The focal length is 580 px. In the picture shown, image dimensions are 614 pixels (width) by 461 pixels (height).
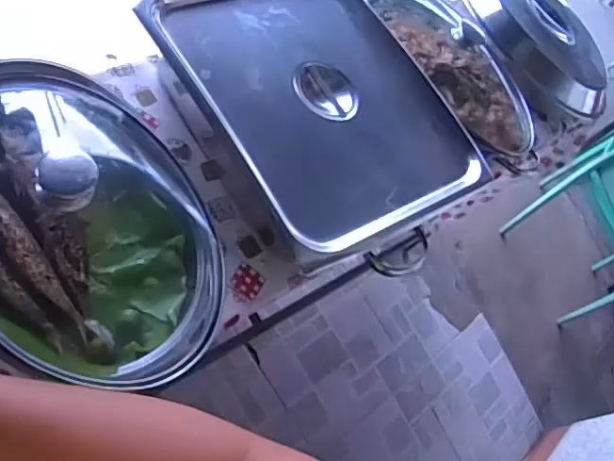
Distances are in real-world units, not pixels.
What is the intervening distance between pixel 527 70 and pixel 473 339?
114.7 cm

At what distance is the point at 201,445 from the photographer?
27.4cm

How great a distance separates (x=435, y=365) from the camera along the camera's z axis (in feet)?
5.81

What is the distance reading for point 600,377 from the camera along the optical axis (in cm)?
238.7

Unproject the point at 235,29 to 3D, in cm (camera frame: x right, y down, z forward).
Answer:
(-6.8, -22.9, 63.4)

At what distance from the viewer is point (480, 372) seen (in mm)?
1857

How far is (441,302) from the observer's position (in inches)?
74.75

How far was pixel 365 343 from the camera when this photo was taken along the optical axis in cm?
167.2

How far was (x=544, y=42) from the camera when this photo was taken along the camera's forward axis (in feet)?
3.11

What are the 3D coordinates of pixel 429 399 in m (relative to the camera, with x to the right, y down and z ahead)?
(0.390, 0.489, 1.702)

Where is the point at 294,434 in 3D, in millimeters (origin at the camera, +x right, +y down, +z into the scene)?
(-19, 520, 1443)

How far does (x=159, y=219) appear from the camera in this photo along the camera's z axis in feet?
1.80

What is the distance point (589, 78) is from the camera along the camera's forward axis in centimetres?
99.8
